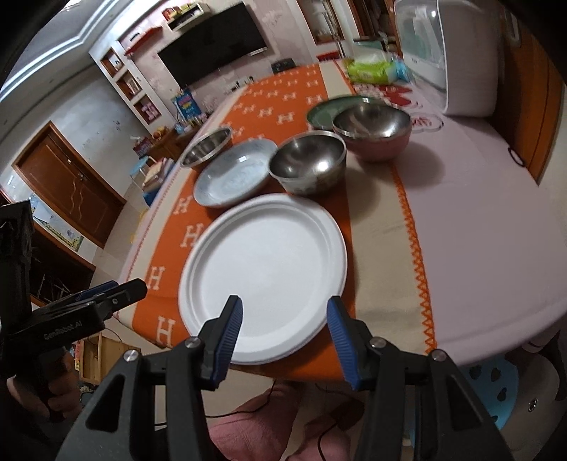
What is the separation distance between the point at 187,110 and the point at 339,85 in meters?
2.292

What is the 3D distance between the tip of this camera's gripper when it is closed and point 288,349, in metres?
0.086

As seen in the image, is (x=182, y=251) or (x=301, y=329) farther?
(x=182, y=251)

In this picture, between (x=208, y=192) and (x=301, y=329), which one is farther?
(x=208, y=192)

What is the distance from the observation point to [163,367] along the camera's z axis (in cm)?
6.2

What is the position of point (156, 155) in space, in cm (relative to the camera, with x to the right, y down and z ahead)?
(-154.1, -106.6, 212.6)

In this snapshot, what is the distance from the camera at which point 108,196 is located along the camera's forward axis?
8.424 ft

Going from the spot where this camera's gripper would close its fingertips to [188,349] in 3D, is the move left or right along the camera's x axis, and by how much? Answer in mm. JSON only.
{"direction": "left", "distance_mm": 38}

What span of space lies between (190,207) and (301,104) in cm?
40.6

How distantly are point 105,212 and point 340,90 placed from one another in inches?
141.82

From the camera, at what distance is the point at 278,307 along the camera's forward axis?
0.754 ft

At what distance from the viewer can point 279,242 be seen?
0.906 ft

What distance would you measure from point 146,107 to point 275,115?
2.638 m

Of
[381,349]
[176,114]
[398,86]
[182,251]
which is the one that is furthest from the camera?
[176,114]

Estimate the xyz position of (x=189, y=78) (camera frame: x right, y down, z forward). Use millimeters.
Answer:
(-1058, -1848, 1714)

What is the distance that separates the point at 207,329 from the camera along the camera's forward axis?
0.086m

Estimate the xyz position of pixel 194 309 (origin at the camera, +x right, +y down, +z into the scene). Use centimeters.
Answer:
(-11.6, 8.4, 25.5)

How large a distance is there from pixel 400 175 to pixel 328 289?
0.651 ft

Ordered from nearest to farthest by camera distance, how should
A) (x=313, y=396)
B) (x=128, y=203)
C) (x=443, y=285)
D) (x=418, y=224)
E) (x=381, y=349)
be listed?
(x=381, y=349) → (x=443, y=285) → (x=418, y=224) → (x=313, y=396) → (x=128, y=203)

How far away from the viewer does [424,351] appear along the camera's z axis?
0.501 ft

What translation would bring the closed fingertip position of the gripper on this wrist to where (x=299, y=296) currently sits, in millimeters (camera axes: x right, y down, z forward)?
(15, 20, 98)

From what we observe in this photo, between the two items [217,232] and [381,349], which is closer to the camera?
[381,349]

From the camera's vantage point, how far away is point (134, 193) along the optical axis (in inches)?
111.55

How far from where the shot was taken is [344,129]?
0.943 ft

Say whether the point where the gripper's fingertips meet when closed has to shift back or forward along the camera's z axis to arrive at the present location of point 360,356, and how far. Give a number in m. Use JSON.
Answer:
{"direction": "back", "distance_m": 0.060}

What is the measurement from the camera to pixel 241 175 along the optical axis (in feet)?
1.279

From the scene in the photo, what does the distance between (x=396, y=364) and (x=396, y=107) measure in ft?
1.147
